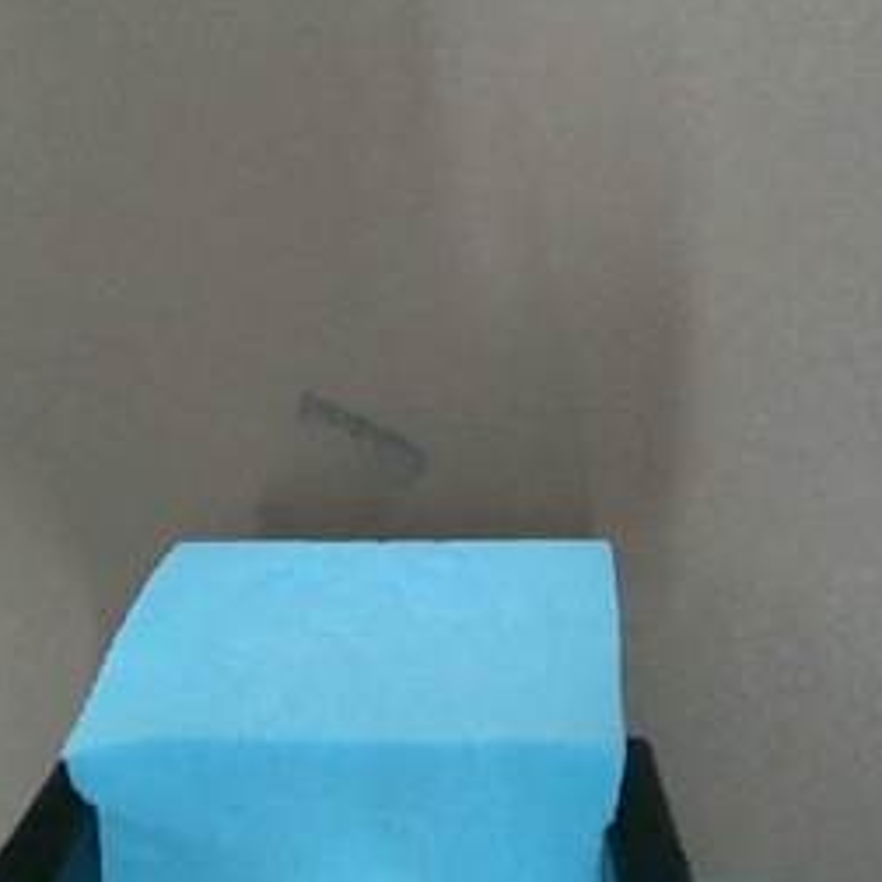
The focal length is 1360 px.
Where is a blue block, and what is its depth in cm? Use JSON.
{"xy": [344, 750], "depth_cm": 13.4}
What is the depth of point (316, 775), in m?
0.135
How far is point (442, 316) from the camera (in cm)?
19.3
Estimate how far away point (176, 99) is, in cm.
19.3
